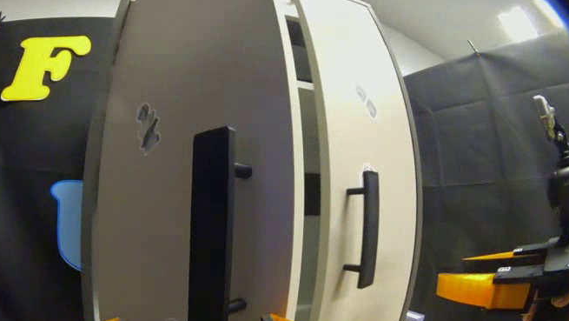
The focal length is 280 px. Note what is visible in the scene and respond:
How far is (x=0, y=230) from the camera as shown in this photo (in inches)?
17.74

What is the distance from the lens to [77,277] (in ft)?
1.86

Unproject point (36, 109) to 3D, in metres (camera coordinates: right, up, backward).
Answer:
(-0.739, 0.218, -0.592)

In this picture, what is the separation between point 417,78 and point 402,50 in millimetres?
688

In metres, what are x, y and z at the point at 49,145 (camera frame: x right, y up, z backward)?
(-0.678, 0.074, -0.602)

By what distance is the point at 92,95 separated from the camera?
0.71 metres

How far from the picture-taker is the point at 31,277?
0.48 m

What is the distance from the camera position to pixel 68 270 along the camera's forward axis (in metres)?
0.56

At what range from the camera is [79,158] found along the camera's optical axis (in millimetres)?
651

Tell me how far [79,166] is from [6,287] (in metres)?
0.51

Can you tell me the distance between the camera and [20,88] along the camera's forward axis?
1.849 feet

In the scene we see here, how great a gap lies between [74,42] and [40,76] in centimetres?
20.6

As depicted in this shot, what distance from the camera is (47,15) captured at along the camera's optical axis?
26.40 inches

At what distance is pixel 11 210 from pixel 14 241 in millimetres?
107

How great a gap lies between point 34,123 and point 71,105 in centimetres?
13.9

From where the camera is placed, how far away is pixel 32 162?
561mm

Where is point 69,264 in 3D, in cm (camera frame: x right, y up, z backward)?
(-60.2, -33.7, -56.5)
